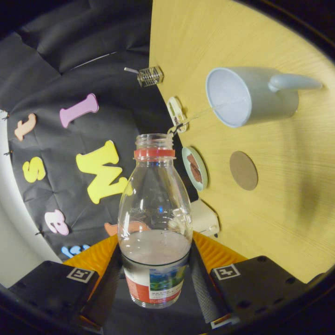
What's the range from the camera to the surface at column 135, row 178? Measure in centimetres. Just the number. 10.6
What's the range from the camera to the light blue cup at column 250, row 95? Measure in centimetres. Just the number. 10.3
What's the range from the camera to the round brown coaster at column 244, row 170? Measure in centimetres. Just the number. 31.5
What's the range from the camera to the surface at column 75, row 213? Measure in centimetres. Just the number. 85.2
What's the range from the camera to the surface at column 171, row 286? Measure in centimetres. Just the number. 9.1
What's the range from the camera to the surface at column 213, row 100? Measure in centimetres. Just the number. 16.3
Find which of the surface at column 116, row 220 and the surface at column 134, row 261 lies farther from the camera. surface at column 116, row 220
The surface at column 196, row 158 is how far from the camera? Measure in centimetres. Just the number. 53.2
